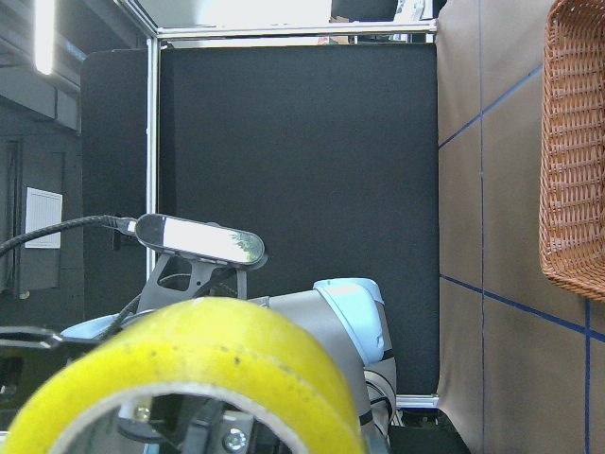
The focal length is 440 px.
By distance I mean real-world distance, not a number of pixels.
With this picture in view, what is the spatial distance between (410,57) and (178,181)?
888 millimetres

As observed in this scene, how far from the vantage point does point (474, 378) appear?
1.047 metres

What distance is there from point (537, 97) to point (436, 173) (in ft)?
2.319

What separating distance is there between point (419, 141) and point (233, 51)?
0.706m

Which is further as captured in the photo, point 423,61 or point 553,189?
point 423,61

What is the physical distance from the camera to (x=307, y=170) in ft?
4.836

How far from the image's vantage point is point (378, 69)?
145.9 cm

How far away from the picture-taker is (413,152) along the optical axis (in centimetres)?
143.6

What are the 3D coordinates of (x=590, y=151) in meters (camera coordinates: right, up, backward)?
(0.350, 0.090, -0.533)

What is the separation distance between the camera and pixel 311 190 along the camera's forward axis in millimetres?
1471

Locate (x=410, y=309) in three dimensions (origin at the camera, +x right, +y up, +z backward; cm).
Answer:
(34.8, -27.3, -142.0)

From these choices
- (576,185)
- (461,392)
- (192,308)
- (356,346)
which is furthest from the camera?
(461,392)

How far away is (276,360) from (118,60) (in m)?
1.668

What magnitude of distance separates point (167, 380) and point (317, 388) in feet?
0.111

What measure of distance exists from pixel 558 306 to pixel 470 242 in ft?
1.400

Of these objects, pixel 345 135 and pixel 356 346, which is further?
pixel 345 135

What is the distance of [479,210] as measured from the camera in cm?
100.7

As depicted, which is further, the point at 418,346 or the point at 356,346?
the point at 418,346

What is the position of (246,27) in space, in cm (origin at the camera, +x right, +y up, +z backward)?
(-19.0, 65.4, -144.7)

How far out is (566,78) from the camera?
1.766 feet

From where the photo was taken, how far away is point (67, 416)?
100 millimetres

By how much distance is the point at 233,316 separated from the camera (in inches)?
4.60

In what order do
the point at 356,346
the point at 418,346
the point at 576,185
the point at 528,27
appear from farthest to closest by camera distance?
the point at 418,346, the point at 528,27, the point at 576,185, the point at 356,346
